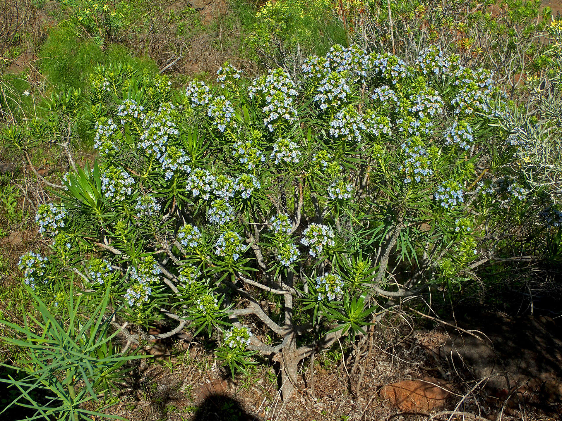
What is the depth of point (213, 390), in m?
3.93
